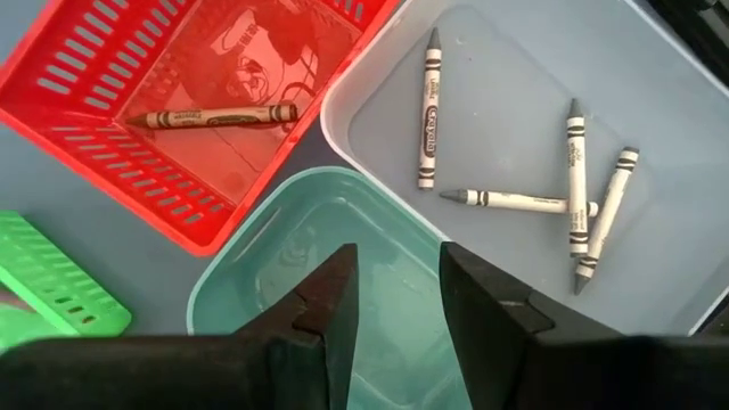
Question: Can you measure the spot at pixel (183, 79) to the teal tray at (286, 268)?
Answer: Roughly 12.0 centimetres in a straight line.

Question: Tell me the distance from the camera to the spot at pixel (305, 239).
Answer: Looks like 21.1 centimetres.

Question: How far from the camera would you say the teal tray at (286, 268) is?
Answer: Close to 21.1 centimetres.

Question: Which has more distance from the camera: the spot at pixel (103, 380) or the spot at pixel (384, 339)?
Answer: Farther: the spot at pixel (384, 339)

